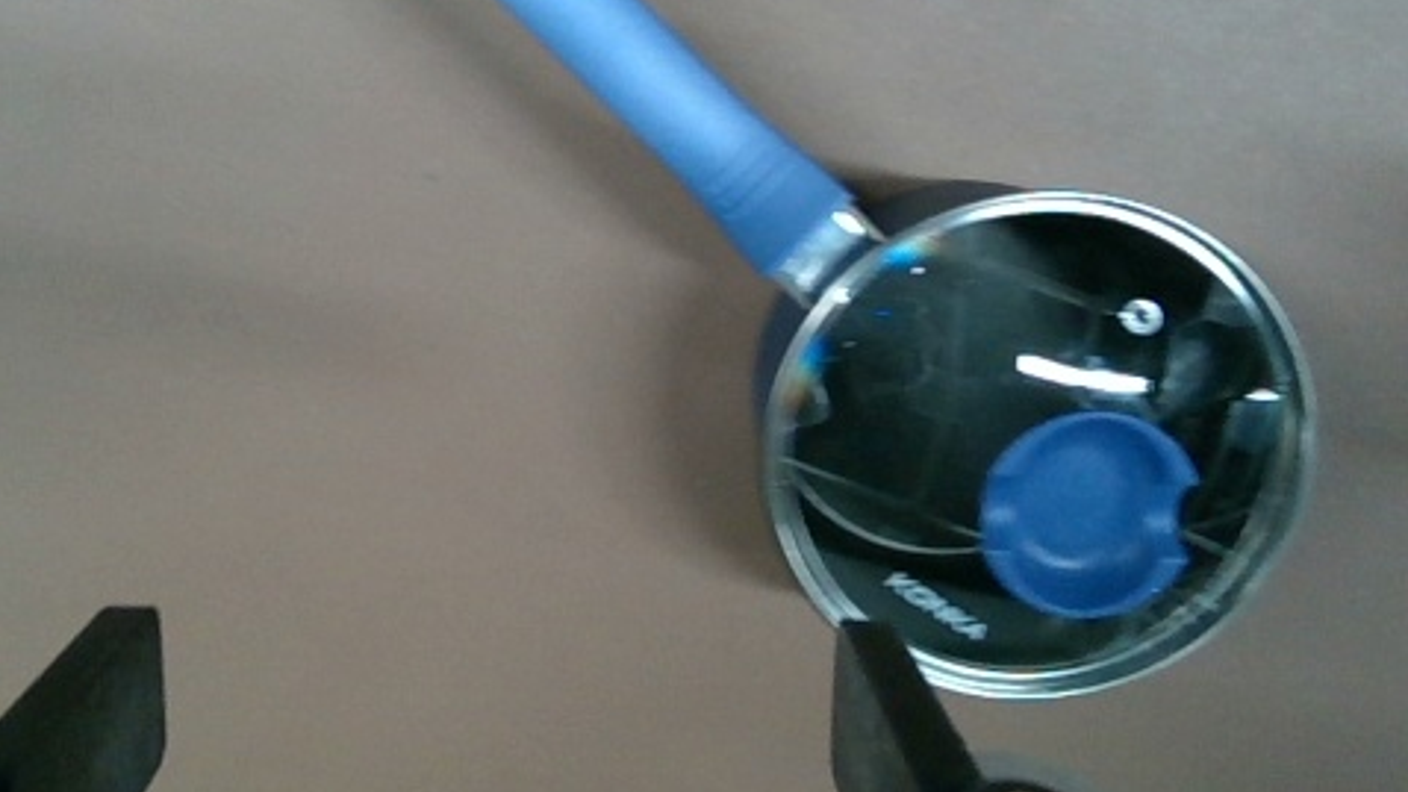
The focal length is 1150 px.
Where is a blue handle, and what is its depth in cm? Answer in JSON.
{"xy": [755, 181], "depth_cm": 34.7}
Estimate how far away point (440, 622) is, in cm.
47.3
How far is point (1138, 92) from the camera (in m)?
0.423
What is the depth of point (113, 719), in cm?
13.5
